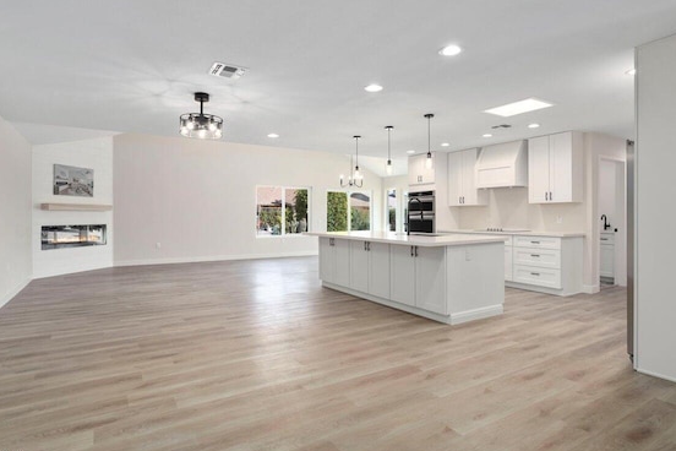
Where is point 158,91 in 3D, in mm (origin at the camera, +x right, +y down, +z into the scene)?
(-1851, -1383, 4033)

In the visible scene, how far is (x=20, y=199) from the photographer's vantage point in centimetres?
602

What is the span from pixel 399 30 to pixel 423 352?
100 inches

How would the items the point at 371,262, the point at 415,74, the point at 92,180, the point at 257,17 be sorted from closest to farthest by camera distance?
the point at 257,17
the point at 415,74
the point at 371,262
the point at 92,180

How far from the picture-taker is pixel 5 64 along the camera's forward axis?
3.30 meters

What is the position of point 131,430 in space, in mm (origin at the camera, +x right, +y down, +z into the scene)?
(-1122, 1114, 2148)

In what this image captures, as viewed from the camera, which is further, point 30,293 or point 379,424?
point 30,293

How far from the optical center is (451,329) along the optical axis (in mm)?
4120

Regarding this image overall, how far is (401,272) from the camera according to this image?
484 cm

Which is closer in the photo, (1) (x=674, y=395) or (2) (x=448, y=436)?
(2) (x=448, y=436)

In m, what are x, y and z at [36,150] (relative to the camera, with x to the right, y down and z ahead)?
(-5.69, -1.42, 7.33)

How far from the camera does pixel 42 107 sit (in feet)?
15.1

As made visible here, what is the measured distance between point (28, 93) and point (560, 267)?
22.9ft

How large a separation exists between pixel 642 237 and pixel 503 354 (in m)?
1.37

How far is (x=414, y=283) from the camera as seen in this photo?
182 inches

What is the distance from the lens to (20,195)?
237 inches

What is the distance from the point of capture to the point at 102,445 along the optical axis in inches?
79.0

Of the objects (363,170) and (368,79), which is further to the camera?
(363,170)

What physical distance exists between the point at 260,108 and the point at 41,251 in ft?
18.6

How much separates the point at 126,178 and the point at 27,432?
786 cm

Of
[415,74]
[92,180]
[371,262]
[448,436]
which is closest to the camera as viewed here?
[448,436]

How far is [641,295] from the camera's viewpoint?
3049mm

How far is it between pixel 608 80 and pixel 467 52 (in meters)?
1.69
